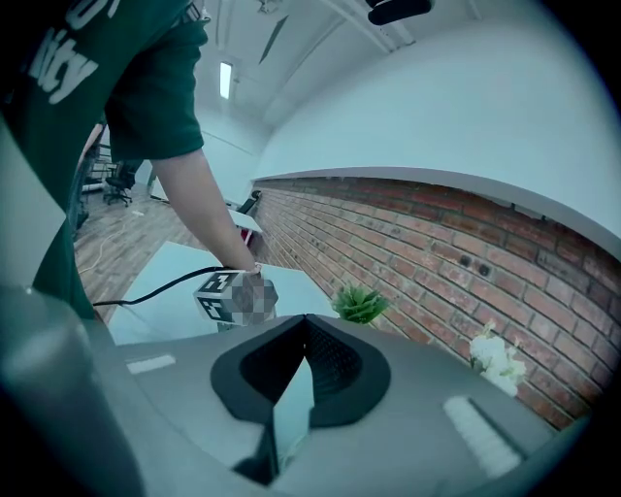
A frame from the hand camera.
Question: How much larger is the depth of the spot at (x=355, y=251) than that of the brick wall near (x=408, y=253)? Answer in a sentence.
Answer: My estimate is 21.1 centimeters.

Question: From the camera's viewpoint, is the spot at (x=343, y=300) closer in than the spot at (x=308, y=211)?
Answer: Yep

Question: So how far away from us is the spot at (x=307, y=220) in this picture? Tell me briefly.
Answer: Approximately 119.5 centimeters.

Question: quick q: the spot at (x=403, y=321) under 33 centimeters from the cam?
Answer: Nope

Question: Depth check: which is nearer the camera, the spot at (x=253, y=315) or the spot at (x=400, y=214)? Tell me briefly.
Answer: The spot at (x=253, y=315), it seems.

